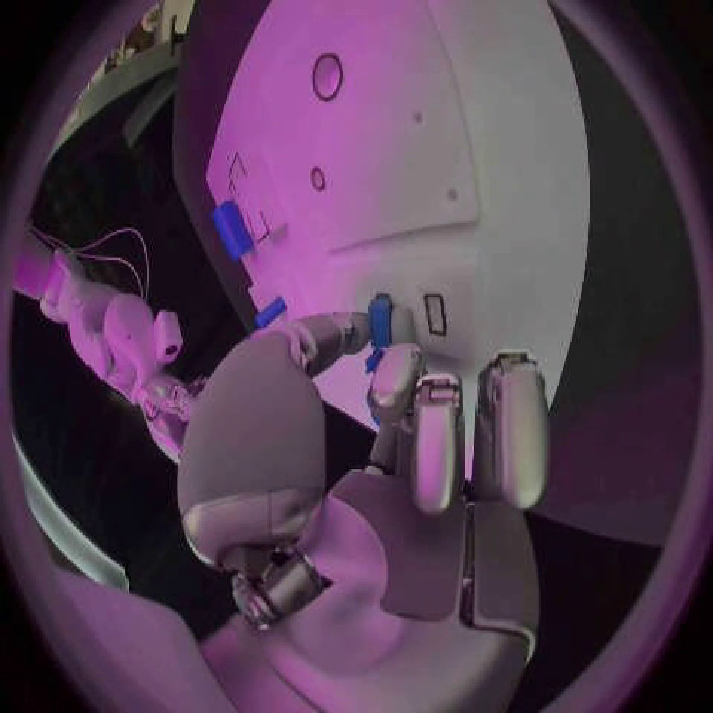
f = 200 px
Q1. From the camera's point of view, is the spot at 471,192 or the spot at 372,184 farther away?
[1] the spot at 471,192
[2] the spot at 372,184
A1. 2

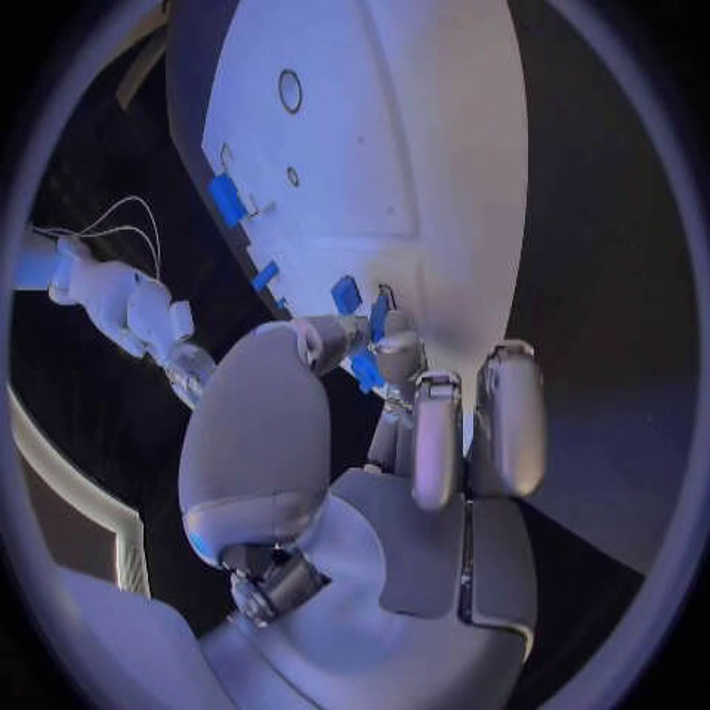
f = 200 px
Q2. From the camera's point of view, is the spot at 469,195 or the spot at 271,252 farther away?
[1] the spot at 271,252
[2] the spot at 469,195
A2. 1

